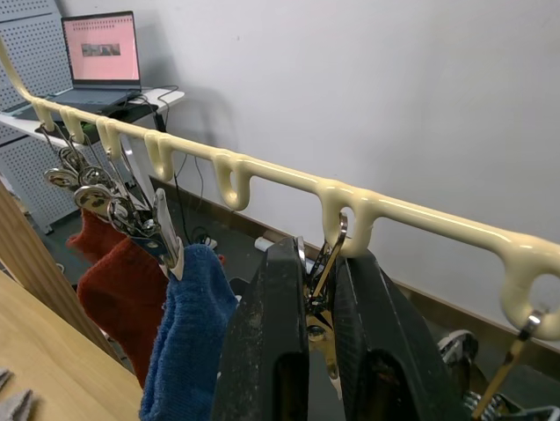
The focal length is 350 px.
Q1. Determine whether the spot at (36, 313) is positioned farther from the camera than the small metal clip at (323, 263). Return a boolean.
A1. true

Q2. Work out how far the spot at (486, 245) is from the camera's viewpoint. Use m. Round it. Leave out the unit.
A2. 0.08

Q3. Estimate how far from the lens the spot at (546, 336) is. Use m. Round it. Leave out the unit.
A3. 0.07

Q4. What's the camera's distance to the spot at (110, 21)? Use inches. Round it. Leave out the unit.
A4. 44

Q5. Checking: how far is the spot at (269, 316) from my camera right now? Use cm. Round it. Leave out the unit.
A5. 7

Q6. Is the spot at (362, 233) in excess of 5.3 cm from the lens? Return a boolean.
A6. true

